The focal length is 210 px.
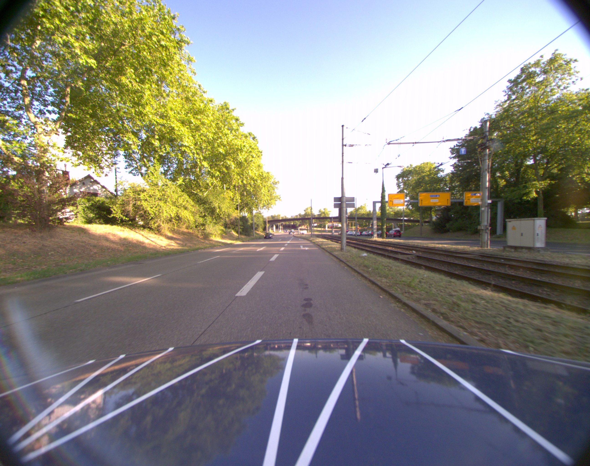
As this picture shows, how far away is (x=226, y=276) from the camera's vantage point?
26.1 feet

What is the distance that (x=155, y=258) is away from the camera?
1332 centimetres

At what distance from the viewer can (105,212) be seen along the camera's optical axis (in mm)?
21712

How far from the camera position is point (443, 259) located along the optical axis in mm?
11183

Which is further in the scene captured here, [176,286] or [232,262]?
[232,262]

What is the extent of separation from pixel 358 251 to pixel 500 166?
2986 centimetres

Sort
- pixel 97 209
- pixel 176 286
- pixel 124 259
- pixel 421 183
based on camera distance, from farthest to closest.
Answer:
pixel 421 183 → pixel 97 209 → pixel 124 259 → pixel 176 286

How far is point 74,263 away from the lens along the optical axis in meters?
10.4

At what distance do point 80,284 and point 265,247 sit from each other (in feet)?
50.5

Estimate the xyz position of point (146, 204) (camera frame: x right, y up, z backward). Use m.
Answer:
(-13.18, 2.73, -18.28)

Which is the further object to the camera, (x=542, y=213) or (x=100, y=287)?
(x=542, y=213)

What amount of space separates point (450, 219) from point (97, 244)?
185ft

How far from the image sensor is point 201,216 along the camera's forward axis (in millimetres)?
29918

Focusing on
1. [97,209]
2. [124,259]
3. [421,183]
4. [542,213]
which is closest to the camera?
[124,259]

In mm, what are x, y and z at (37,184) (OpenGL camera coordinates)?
(-14491, 2847, -11605)

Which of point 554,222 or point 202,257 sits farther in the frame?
point 554,222

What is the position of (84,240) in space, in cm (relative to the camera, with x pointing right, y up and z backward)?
(-1390, -32, -1361)

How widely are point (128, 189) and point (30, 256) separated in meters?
9.52

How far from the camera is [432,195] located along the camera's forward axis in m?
30.7

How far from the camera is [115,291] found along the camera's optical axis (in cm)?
633

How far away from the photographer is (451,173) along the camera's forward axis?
49077mm

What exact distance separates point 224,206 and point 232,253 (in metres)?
15.2

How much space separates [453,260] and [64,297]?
15.3 metres
